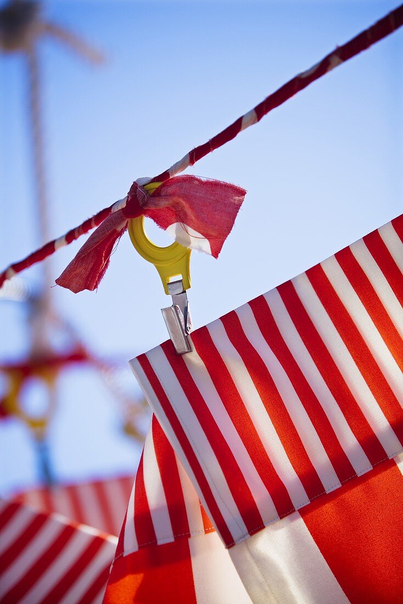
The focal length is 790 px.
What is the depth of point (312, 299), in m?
0.408
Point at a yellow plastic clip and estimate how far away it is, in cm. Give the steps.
Location: (169, 279)
Opposite edges: (145, 185), (189, 351)
Apparent size = √((189 − 145)² + (351 − 185)²) = 172 px
Physical size ≈ 8.7 cm
Depth = focal length × physical size ÷ apparent size = 790 × 8.7 ÷ 172 = 40.0 cm
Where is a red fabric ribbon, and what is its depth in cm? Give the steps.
Location: (170, 211)
Opposite edges: (56, 280), (242, 189)
Apparent size = √((242 − 56)² + (280 − 189)²) = 207 px
Physical size ≈ 10.5 cm
Depth = focal length × physical size ÷ apparent size = 790 × 10.5 ÷ 207 = 40.1 cm
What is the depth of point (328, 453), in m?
0.390
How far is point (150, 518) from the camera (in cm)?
41.2
